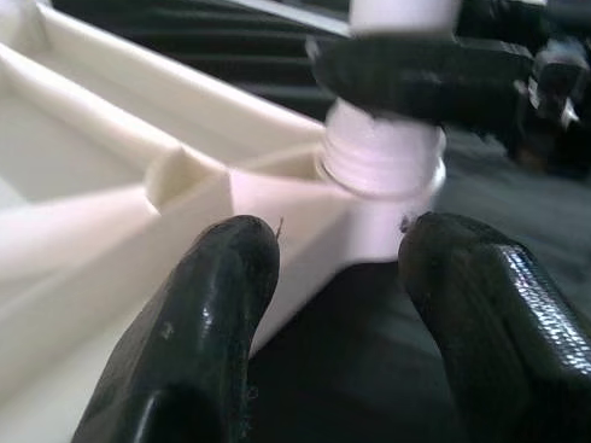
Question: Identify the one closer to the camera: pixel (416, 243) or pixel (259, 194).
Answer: Pixel (416, 243)

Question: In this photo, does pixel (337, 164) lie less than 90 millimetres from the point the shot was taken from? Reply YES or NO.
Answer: NO

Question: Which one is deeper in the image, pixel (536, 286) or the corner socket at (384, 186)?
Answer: The corner socket at (384, 186)

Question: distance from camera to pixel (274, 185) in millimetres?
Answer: 196 millimetres

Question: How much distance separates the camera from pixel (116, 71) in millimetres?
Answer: 282 millimetres

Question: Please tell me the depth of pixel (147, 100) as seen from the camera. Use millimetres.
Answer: 277 millimetres

